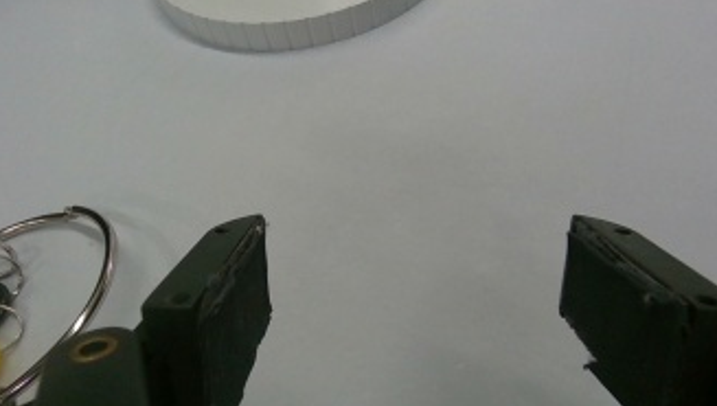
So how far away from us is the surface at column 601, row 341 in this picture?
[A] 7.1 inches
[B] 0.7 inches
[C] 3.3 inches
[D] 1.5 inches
[C] 3.3 inches
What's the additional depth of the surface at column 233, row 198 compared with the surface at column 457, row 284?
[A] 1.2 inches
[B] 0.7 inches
[A] 1.2 inches
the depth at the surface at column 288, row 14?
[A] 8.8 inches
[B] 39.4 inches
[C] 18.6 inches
[A] 8.8 inches
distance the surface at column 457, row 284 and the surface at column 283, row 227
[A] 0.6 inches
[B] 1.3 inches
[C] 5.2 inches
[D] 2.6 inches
[D] 2.6 inches
